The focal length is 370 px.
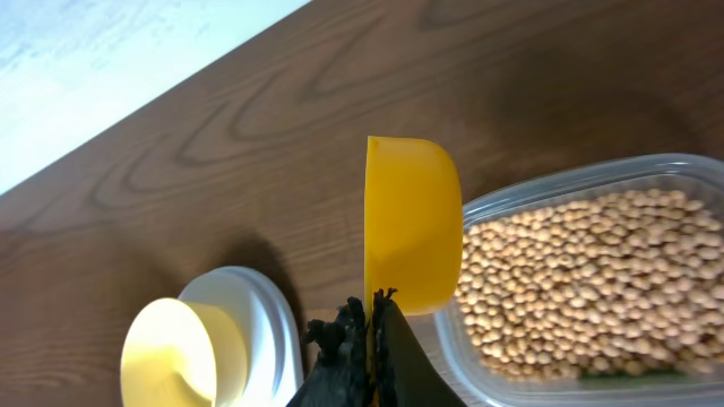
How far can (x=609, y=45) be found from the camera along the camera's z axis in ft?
0.841

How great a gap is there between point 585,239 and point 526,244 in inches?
1.20

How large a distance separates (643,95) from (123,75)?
0.527m

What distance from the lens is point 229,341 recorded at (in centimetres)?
29.3

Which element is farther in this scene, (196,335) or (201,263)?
(201,263)

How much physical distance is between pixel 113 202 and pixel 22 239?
0.869 ft

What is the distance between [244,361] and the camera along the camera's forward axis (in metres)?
0.303

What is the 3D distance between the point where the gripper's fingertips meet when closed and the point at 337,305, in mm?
235

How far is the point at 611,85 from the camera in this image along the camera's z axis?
25.2 cm

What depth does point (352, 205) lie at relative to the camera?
1.090 ft

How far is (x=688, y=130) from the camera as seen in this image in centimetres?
22.8

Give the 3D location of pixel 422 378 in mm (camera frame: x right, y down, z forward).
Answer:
(11, 30, 63)

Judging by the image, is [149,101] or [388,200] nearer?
[388,200]

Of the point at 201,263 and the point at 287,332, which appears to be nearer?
the point at 287,332

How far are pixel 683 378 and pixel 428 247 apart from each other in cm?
16.0

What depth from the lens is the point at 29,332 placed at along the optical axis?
0.560m

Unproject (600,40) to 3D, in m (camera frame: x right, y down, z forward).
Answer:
(0.173, -0.115, 0.260)

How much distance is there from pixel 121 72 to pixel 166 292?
271 mm

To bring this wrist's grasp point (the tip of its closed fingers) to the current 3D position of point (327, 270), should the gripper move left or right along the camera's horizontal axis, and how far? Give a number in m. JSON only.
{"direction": "left", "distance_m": 0.028}

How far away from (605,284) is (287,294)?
25.6 centimetres

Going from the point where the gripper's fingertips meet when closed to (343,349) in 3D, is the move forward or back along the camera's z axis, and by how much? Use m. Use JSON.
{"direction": "back", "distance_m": 0.021}

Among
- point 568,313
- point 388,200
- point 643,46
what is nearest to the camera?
point 388,200

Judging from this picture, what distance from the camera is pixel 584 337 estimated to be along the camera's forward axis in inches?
7.62

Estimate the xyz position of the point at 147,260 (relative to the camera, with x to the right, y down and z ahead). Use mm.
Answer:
(-262, 73, 454)

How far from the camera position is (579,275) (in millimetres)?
199

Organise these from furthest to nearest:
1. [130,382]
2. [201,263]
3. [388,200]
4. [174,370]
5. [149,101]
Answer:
[149,101] > [201,263] > [174,370] > [130,382] > [388,200]

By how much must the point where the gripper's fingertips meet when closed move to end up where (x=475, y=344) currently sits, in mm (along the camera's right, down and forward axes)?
(68, 48, 118)
